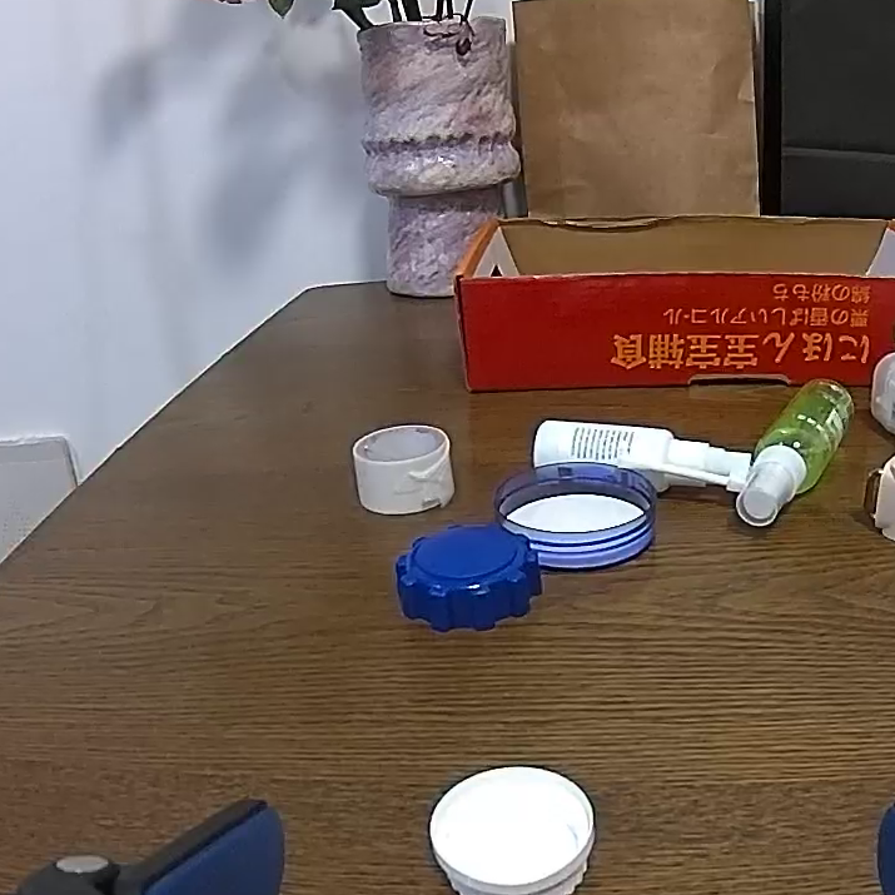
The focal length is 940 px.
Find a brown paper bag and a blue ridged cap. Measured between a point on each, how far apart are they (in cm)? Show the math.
Brown paper bag: pixel (634, 83), depth ≈ 71.4 cm
Blue ridged cap: pixel (460, 573), depth ≈ 33.2 cm
Gap across the image ≈ 42.6 cm
Depth gap = 71.4 - 33.2 = 38.2 cm
Distance = sqrt(gap across the image^2 + depth gap^2) = sqrt(42.6^2 + 38.2^2) = 57.2 cm
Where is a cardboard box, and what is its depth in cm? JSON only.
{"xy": [675, 297], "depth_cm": 51.6}
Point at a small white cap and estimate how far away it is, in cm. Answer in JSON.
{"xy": [779, 472], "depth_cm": 38.3}
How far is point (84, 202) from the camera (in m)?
0.833
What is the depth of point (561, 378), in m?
0.544
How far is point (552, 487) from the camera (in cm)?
41.2
